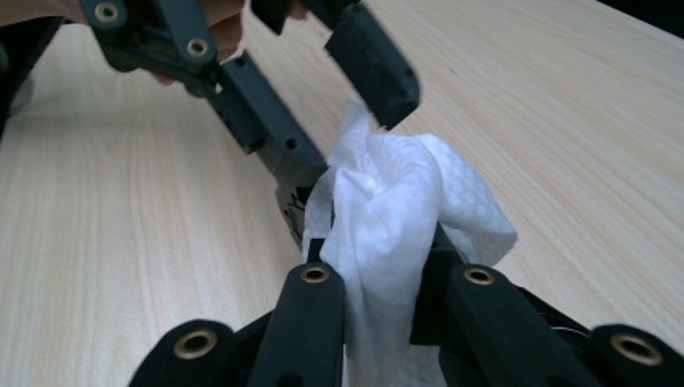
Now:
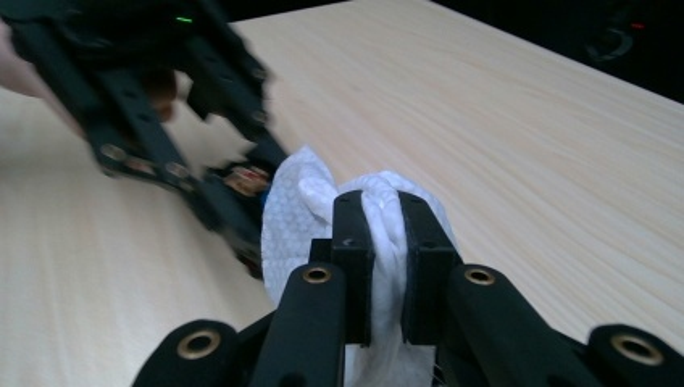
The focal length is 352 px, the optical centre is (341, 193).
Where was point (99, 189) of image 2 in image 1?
[185, 156]
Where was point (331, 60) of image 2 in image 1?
[426, 34]
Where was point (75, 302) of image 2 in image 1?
[162, 275]
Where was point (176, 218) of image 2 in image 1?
[261, 197]
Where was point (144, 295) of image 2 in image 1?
[228, 279]
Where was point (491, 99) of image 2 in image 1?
[616, 95]
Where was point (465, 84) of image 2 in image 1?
[583, 74]
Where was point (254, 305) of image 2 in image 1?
hidden
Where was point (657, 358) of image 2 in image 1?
on the gripper
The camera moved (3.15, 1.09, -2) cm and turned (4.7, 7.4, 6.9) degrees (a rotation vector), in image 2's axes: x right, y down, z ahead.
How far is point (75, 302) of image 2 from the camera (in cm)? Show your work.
In image 1: (162, 275)
Lens distortion: small
Corrected for the turn = (162, 275) rotated by (-4.7, -7.4, -6.9) degrees = (109, 340)
Parallax in y = 340 − 302 = 38 px
Pixels from centre = 340 − 193 = 147 px
Depth = (focal length × move down − pixels from centre × move ahead) / parallax = (352 × 1.09 − 147 × (-2)) / 38 = (383.68 − (-294)) / 38 = 677.68 / 38 = 17.8 cm
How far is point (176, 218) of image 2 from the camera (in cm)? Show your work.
In image 1: (261, 197)
Lens distortion: small
Corrected for the turn = (261, 197) rotated by (-4.7, -7.4, -6.9) degrees = (214, 240)
Parallax in x = 214 − 176 = 38 px
Pixels from centre = 214 − 341 = -127 px
Depth = (focal length × move right − pixels from centre × move ahead) / parallax = (352 × 3.15 − (-127) × (-2)) / 38 = (1108.8 − 254) / 38 = 854.8 / 38 = 22.5 cm
